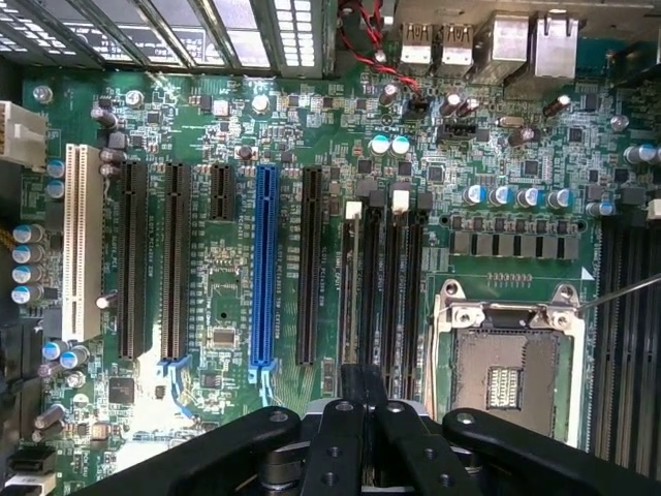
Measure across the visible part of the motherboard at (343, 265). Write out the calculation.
Real size ≈ 26.7 cm
Endpoints: (38, 282), (599, 252)
Apparent size = √((599 − 38)² + (282 − 252)²) = 562 px
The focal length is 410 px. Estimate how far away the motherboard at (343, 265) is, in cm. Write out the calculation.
Distance from the camera = focal length × real size ÷ apparent size = 410 × 26.7 ÷ 562 = 19.5 cm
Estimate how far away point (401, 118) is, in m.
0.191
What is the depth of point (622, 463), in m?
0.197
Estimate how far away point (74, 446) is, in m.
0.192
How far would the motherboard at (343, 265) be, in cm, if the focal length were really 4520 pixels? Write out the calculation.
Distance from the camera = focal length × real size ÷ apparent size = 4520 × 26.7 ÷ 562 = 214.7 cm
